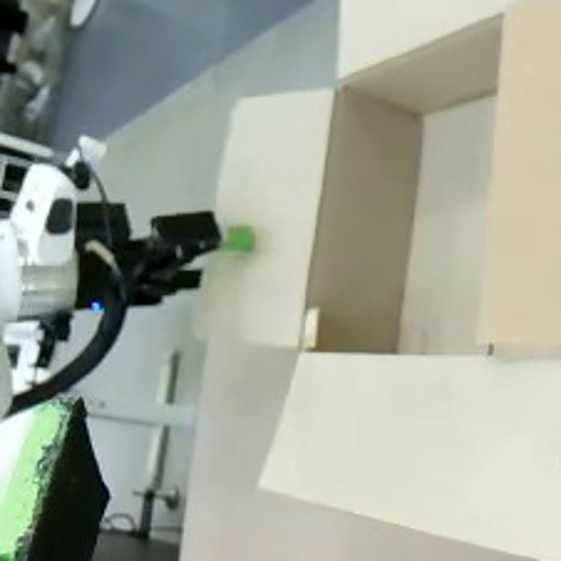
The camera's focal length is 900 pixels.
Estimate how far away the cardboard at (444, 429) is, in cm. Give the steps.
True size ≈ 12.1 cm
Endpoints: (421, 529), (462, 358)
Size in pixels = √((462 - 421)² + (529 - 358)²) = 176 px
Depth = focal length × true size / size in pixels = 900 × 12.1 / 176 = 61.9 cm
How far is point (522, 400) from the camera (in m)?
0.541
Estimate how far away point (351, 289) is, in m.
0.784
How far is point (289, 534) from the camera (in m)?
0.876
